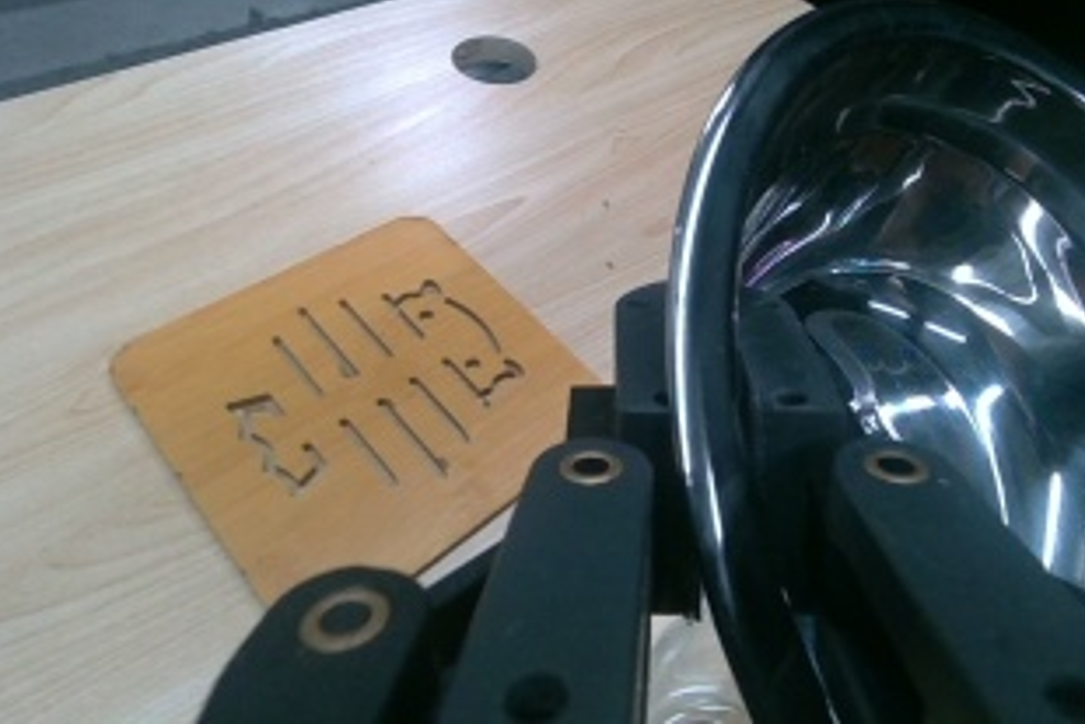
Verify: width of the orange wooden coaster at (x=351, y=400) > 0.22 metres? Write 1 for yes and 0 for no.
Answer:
0
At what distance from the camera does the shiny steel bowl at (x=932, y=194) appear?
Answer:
0.182 metres
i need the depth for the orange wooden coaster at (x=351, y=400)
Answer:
0.282 metres
